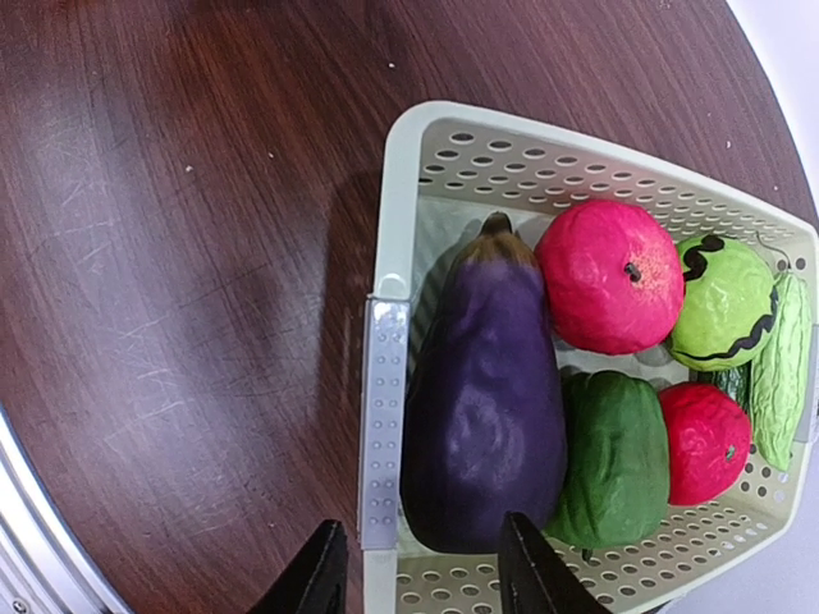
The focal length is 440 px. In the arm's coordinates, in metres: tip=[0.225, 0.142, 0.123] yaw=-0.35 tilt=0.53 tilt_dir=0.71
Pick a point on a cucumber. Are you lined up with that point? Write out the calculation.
Cucumber: pixel (781, 367)
Where the gripper would land: (393, 491)
Error right in the image ≈ 0.240 m
Error up in the image ≈ 0.015 m
Image right, in the arm's axes = (cos(yaw), sin(yaw)) = (cos(-0.35), sin(-0.35)) = (0.939, -0.343)
Image up, in the arm's axes = (-sin(yaw), cos(yaw)) = (0.343, 0.939)
Move = error right * image right + error up * image up = 0.240 * (0.939, -0.343) + 0.015 * (0.343, 0.939) = (0.231, -0.068) m
Goal = tip + move = (0.225, 0.142) + (0.231, -0.068) = (0.456, 0.074) m
Distance to move = sqrt(0.231^2 + (-0.068)^2) = 0.241 m
Lined up (within 0.02 m)? 0.241 >= 0.02, so no
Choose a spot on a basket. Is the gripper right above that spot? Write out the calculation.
Basket: pixel (462, 163)
Where the gripper would land: (393, 491)
Error right in the image ≈ 0.037 m
Error up in the image ≈ 0.114 m
Image right, in the arm's axes = (cos(yaw), sin(yaw)) = (cos(-0.35), sin(-0.35)) = (0.939, -0.343)
Image up, in the arm's axes = (-sin(yaw), cos(yaw)) = (0.343, 0.939)
Move = error right * image right + error up * image up = 0.037 * (0.939, -0.343) + 0.114 * (0.343, 0.939) = (0.074, 0.094) m
Goal = tip + move = (0.225, 0.142) + (0.074, 0.094) = (0.299, 0.236) m
Distance to move = sqrt(0.074^2 + 0.094^2) = 0.120 m
Lined up (within 0.02 m)? 0.120 >= 0.02, so no
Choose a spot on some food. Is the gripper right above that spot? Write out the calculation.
Food: pixel (609, 262)
Where the gripper would land: (393, 491)
Error right in the image ≈ 0.096 m
Error up in the image ≈ 0.073 m
Image right, in the arm's axes = (cos(yaw), sin(yaw)) = (cos(-0.35), sin(-0.35)) = (0.939, -0.343)
Image up, in the arm's axes = (-sin(yaw), cos(yaw)) = (0.343, 0.939)
Move = error right * image right + error up * image up = 0.096 * (0.939, -0.343) + 0.073 * (0.343, 0.939) = (0.115, 0.036) m
Goal = tip + move = (0.225, 0.142) + (0.115, 0.036) = (0.340, 0.178) m
Distance to move = sqrt(0.115^2 + 0.036^2) = 0.121 m
Lined up (within 0.02 m)? 0.121 >= 0.02, so no
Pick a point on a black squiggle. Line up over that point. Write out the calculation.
Black squiggle: pixel (695, 261)
Where the gripper would land: (393, 491)
Error right in the image ≈ 0.166 m
Error up in the image ≈ 0.078 m
Image right, in the arm's axes = (cos(yaw), sin(yaw)) = (cos(-0.35), sin(-0.35)) = (0.939, -0.343)
Image up, in the arm's axes = (-sin(yaw), cos(yaw)) = (0.343, 0.939)
Move = error right * image right + error up * image up = 0.166 * (0.939, -0.343) + 0.078 * (0.343, 0.939) = (0.183, 0.016) m
Goal = tip + move = (0.225, 0.142) + (0.183, 0.016) = (0.408, 0.158) m
Distance to move = sqrt(0.183^2 + 0.016^2) = 0.184 m
Lined up before the move (within 0.02 m)? 0.184 >= 0.02, so no
